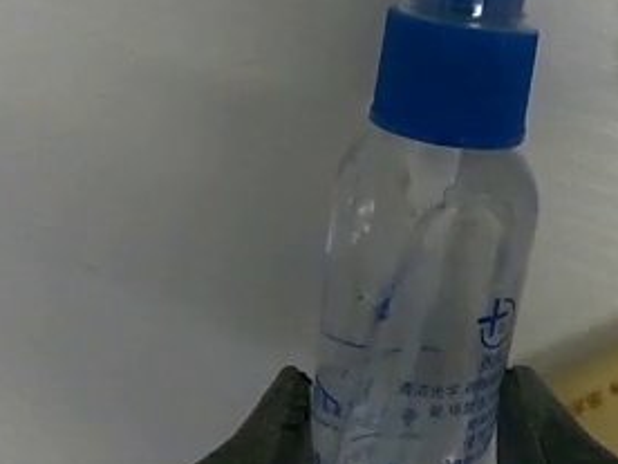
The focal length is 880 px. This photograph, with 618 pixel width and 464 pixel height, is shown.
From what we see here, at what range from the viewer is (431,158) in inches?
4.72

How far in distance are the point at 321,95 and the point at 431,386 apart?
0.05 meters

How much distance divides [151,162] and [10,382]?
2.25 inches

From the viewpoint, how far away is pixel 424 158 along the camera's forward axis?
12.0cm

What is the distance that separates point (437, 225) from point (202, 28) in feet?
0.18

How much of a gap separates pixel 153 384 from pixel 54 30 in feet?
0.22

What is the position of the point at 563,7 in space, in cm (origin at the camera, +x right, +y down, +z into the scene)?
(4.0, -3.5, 13.4)

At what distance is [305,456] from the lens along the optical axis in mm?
132

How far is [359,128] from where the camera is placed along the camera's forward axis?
14.8 centimetres

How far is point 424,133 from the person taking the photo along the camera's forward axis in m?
0.12

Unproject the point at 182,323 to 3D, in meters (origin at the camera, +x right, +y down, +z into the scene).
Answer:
(-0.023, 0.017, 0.168)

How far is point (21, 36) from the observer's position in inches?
6.12

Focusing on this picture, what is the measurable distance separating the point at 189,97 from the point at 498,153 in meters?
0.06

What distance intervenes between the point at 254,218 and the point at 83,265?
3.4cm

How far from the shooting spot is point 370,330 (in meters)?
0.13

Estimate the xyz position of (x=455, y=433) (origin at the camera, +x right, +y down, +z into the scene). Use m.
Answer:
(0.023, 0.031, 0.133)

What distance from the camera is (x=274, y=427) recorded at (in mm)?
114

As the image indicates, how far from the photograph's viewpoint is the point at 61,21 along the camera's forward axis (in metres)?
0.15

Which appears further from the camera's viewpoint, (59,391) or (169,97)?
(59,391)
